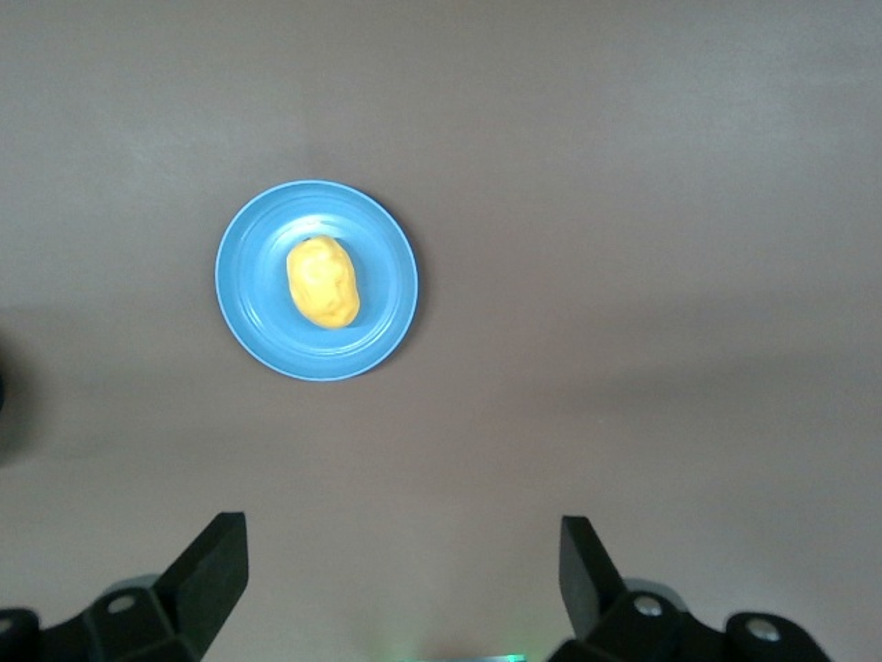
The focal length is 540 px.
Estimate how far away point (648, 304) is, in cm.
55.2
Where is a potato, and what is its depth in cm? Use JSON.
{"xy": [323, 286], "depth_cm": 49.7}
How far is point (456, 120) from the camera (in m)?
0.51
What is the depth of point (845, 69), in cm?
50.2
